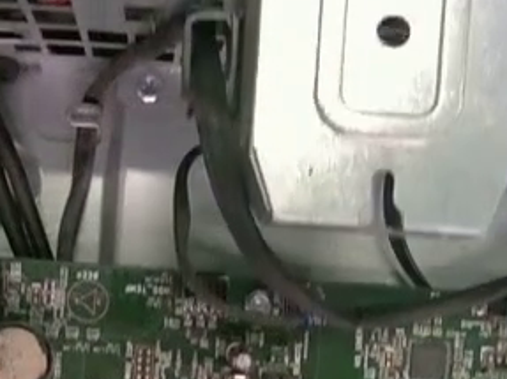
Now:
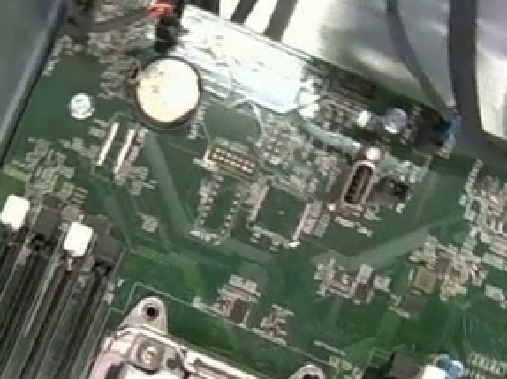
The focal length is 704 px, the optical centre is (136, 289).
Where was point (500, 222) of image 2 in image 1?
[404, 370]
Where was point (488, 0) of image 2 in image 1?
hidden
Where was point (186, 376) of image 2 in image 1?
out of view
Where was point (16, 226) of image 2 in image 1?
out of view
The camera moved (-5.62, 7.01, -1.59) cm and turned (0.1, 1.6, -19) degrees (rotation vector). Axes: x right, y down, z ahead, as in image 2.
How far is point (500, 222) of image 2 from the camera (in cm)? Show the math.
Same point in image 1: (404, 370)
Lens distortion: small
Corrected for the turn = (404, 370) rotated by (-0.1, -1.6, 19) degrees = (342, 449)
Shift in y = 449 - 222 = 227 px
Pixels from centre = 449 - 289 = 160 px
Depth = (focal length · move down - pixels from centre · move ahead) / shift = (704 · 7.01 - 160 · (-1.59)) / 227 = (4935.04 - (-254.4)) / 227 = 5189.44 / 227 = 22.9 cm
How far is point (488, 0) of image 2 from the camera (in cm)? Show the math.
Same point in image 1: hidden, so can't triangulate
Estimated depth ≈ 23.8 cm
